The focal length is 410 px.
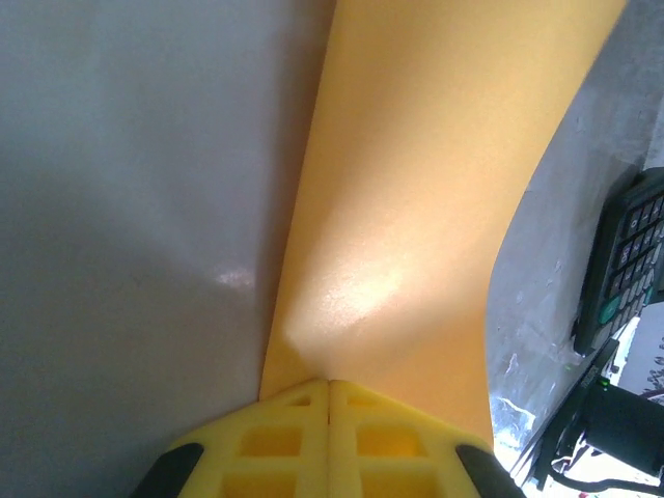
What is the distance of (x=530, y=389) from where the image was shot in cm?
24.4

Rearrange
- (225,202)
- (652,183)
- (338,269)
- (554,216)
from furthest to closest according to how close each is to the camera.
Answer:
(652,183), (554,216), (338,269), (225,202)

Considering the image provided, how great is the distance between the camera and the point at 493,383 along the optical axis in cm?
18.7

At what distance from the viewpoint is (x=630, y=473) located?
1.217 ft

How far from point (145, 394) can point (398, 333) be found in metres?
0.07

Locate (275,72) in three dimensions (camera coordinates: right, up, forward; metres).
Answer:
(-0.008, 0.028, 0.063)

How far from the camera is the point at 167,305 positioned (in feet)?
0.20

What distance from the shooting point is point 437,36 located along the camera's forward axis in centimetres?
8.5

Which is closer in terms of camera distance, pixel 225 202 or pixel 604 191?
pixel 225 202

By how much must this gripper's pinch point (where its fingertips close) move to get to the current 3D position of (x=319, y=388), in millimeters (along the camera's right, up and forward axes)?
(-2, 6, -9)

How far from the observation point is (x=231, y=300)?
6.9 centimetres

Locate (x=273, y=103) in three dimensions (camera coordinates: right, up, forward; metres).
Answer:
(-0.008, 0.023, 0.064)

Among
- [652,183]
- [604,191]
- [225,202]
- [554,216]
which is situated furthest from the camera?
[652,183]

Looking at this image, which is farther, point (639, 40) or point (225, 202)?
point (639, 40)

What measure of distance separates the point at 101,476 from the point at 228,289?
34 mm

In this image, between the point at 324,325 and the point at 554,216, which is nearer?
the point at 324,325

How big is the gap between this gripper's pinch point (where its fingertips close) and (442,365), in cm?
5.7

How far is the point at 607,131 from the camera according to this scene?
0.20 meters

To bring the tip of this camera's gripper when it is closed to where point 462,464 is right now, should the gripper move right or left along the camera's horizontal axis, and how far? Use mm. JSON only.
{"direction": "right", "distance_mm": 19}

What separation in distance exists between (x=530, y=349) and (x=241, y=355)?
0.19 meters

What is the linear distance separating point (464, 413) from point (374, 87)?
13.4 centimetres

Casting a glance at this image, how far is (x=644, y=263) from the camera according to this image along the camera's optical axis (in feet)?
0.94

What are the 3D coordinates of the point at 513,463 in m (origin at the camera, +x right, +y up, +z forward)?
(0.125, -0.140, 0.269)

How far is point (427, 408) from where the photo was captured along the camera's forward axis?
136mm

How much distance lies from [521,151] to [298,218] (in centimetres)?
9.7

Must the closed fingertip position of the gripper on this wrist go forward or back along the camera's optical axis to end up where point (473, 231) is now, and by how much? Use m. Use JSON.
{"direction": "forward", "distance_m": 0.033}

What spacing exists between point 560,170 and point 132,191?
17.4cm
